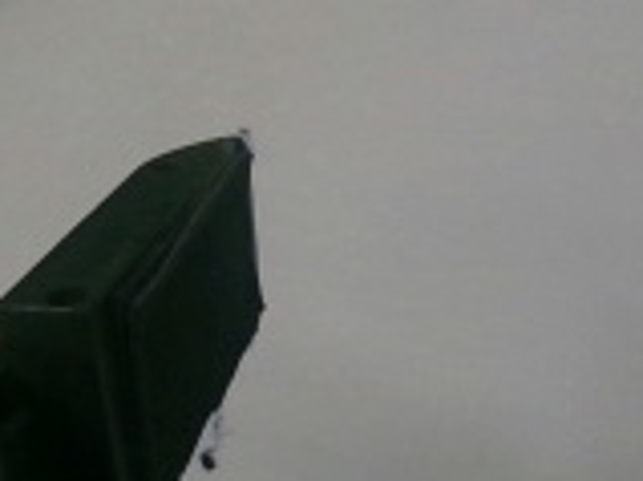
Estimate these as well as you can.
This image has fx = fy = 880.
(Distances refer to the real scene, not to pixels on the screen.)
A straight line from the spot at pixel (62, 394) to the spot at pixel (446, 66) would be 19.0 centimetres long.
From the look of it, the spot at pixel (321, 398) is 17.8 centimetres from the camera.
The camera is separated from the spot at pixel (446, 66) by 24.1 centimetres.
